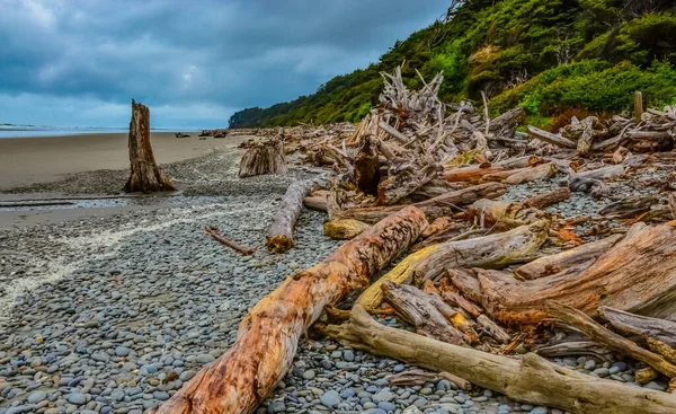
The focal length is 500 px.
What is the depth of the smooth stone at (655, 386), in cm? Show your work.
Endpoints: (643, 385), (665, 389)
Actual size ≈ 12.9 cm
Size in the image = √((665 - 643)² + (389 - 385)²) = 22 px
Distance from the camera = focal length · actual size / size in the image = 500 · 12.9 / 22 = 293.2 cm
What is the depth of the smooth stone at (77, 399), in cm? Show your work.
Endpoints: (66, 398), (86, 398)
Actual size ≈ 13.0 cm
Size in the image = 86 - 66 = 20 px
Distance from the camera = focal length · actual size / size in the image = 500 · 13.0 / 20 = 325.0 cm
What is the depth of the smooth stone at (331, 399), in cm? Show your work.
Endpoints: (320, 398), (340, 398)
Actual size ≈ 12.6 cm
Size in the image = 340 - 320 = 20 px
Distance from the camera = focal length · actual size / size in the image = 500 · 12.6 / 20 = 315.0 cm
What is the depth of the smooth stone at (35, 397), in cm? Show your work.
Endpoints: (27, 401), (46, 392)
Actual size ≈ 13.9 cm
Size in the image = √((46 - 27)² + (401 - 392)²) = 21 px
Distance from the camera = focal length · actual size / size in the image = 500 · 13.9 / 21 = 331.0 cm
